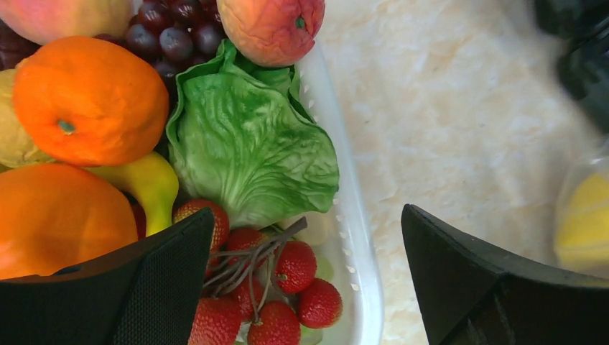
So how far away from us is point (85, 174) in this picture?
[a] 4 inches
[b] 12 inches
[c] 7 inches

c

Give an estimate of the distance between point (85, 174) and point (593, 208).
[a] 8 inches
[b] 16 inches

b

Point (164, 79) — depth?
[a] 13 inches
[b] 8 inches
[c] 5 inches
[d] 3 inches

b

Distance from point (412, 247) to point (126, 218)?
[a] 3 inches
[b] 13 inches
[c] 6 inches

c

